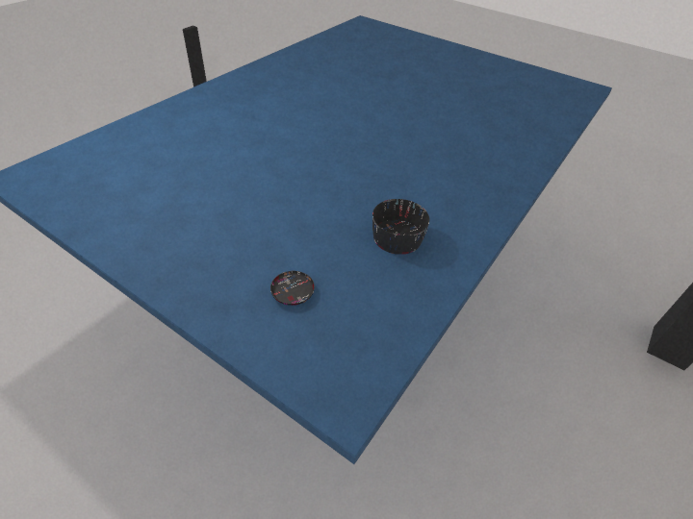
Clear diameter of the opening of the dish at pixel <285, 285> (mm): 83 millimeters
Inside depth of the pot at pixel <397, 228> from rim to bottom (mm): 56 millimeters
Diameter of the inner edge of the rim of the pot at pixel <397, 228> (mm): 121 millimeters
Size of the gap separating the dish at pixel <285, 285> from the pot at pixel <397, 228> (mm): 177 millimeters
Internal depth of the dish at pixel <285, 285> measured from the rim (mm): 11 millimeters
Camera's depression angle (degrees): 45 degrees
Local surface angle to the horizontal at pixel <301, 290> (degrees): 0 degrees
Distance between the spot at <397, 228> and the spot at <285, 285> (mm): 299 millimeters
